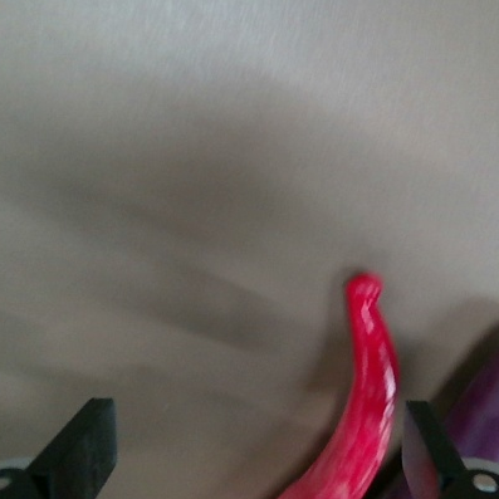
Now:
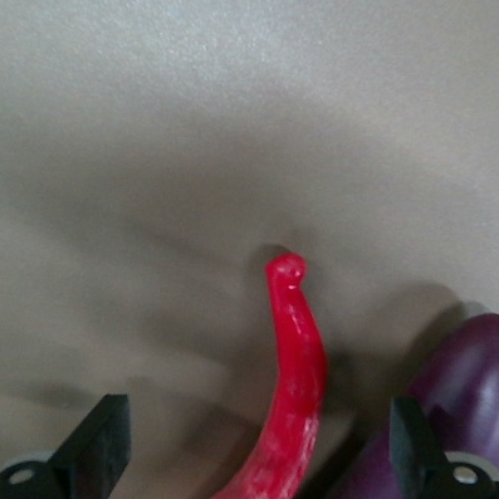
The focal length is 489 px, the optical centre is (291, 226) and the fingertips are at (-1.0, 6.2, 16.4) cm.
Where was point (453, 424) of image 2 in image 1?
out of view
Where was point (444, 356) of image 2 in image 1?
[498, 366]
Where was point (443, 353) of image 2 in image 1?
[496, 364]
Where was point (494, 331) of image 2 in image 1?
out of view
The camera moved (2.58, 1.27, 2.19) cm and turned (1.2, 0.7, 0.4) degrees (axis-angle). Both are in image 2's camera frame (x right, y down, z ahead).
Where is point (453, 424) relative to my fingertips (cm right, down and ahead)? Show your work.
In image 1: out of view, so can't triangulate
Depth by eye ~ 14.7 cm
Right of the camera = (x - centre x) * depth / focal length = (453 - 291) * 14.7 / 489 = 4.9 cm
Down from the camera = (y - centre y) * depth / focal length = (424 - 226) * 14.7 / 489 = 6.0 cm
Offset = (right, down, depth) - fingertips = (4.9, 6.0, 14.7) - (-1.0, 6.2, 16.4) = (5.9, -0.2, -1.7) cm
Between the fingers? no
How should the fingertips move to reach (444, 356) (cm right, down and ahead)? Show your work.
In image 1: (498, 366)
Lens distortion: small
Without the rotation = (498, 366) rotated by (-1.2, -0.7, -0.4) degrees = (493, 375)
Parallax in x = 493 - 444 = 49 px
Pixels from centre = 493 - 291 = 202 px
Depth = (focal length * move right - pixels from centre * move ahead) / parallax = (489 * 2.58 - 202 * 2.19) / 49 = (1261.62 - 442.38) / 49 = 819.24 / 49 = 16.7 cm
Right of the camera = (x - centre x) * depth / focal length = (444 - 291) * 16.7 / 489 = 5.2 cm
Down from the camera = (y - centre y) * depth / focal length = (356 - 226) * 16.7 / 489 = 4.4 cm
Offset = (right, down, depth) - fingertips = (5.2, 4.4, 16.7) - (-1.0, 6.2, 16.4) = (6.2, -1.8, 0.3) cm
Between the fingers? no
